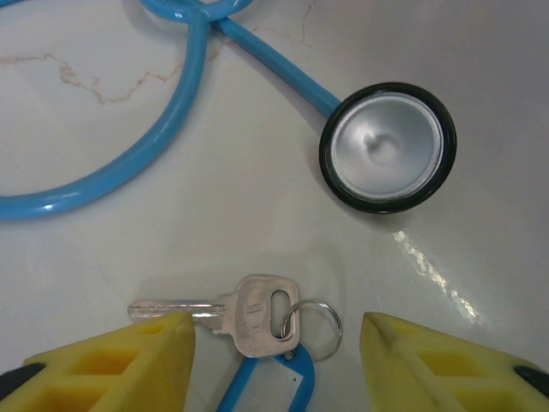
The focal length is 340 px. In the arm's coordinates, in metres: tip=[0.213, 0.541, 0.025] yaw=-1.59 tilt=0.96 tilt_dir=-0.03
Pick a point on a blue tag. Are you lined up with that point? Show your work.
Blue tag: at (268, 384)
Where the gripper would land if lowered straight down: (277, 330)
Offset right in the picture ≈ -0.003 m
Offset up in the picture ≈ -0.015 m
Picture right, in the arm's axes = (cos(yaw), sin(yaw)) = (cos(-1.59), sin(-1.59)) = (-0.019, -1.000)
Picture up, in the arm's axes = (-sin(yaw), cos(yaw)) = (1.000, -0.019)
Move = offset right × picture right + offset up × picture up = -0.003 × (-0.019, -1.000) + (-0.015) × (1.000, -0.019) = (-0.015, 0.003) m
Target = tip + move = (0.213, 0.541) + (-0.015, 0.003) = (0.198, 0.544) m
Length of the move = √((-0.015)² + 0.003²) = 0.015 m
Lined up (within 0.02 m)? 0.015 < 0.02, so yes
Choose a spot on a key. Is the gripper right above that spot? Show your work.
Key: at (238, 313)
Where the gripper would land if lowered straight down: (277, 330)
Offset right in the picture ≈ -0.012 m
Offset up in the picture ≈ 0.005 m
Picture right, in the arm's axes = (cos(yaw), sin(yaw)) = (cos(-1.59), sin(-1.59)) = (-0.019, -1.000)
Picture up, in the arm's axes = (-sin(yaw), cos(yaw)) = (1.000, -0.019)
Move = offset right × picture right + offset up × picture up = -0.012 × (-0.019, -1.000) + 0.005 × (1.000, -0.019) = (0.005, 0.012) m
Target = tip + move = (0.213, 0.541) + (0.005, 0.012) = (0.218, 0.553) m
Length of the move = √(0.005² + 0.012²) = 0.013 m
Lined up (within 0.02 m)? 0.013 < 0.02, so yes
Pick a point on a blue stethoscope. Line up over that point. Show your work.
Blue stethoscope: at (388, 150)
Where the gripper would land if lowered straight down: (277, 330)
Offset right in the picture ≈ 0.039 m
Offset up in the picture ≈ 0.058 m
Picture right, in the arm's axes = (cos(yaw), sin(yaw)) = (cos(-1.59), sin(-1.59)) = (-0.019, -1.000)
Picture up, in the arm's axes = (-sin(yaw), cos(yaw)) = (1.000, -0.019)
Move = offset right × picture right + offset up × picture up = 0.039 × (-0.019, -1.000) + 0.058 × (1.000, -0.019) = (0.057, -0.040) m
Target = tip + move = (0.213, 0.541) + (0.057, -0.040) = (0.270, 0.501) m
Length of the move = √(0.057² + (-0.040)²) = 0.070 m
Lined up before the move (within 0.02 m)? 0.070 ≥ 0.02, so no
